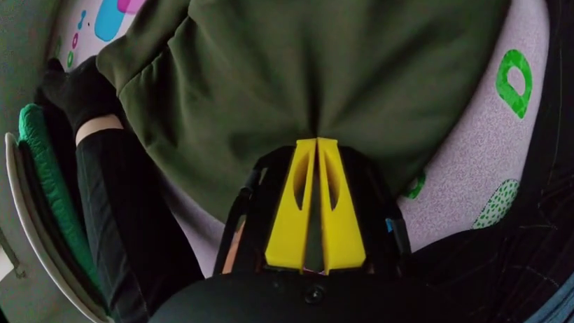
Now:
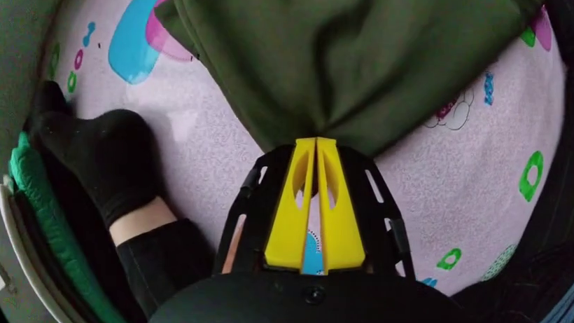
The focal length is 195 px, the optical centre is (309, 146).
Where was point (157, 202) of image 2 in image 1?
[109, 117]
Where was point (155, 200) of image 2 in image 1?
[108, 115]
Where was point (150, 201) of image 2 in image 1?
[103, 115]
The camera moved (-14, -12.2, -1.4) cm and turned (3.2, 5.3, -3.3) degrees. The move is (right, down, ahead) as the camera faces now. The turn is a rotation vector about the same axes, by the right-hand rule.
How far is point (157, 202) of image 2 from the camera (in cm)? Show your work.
Match in image 1: (109, 117)
Lens distortion: too large to triangulate
Depth by eye: about 19.2 cm
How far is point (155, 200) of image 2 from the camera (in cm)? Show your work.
Match in image 1: (108, 115)
Lens distortion: too large to triangulate
Depth by eye: about 19.2 cm
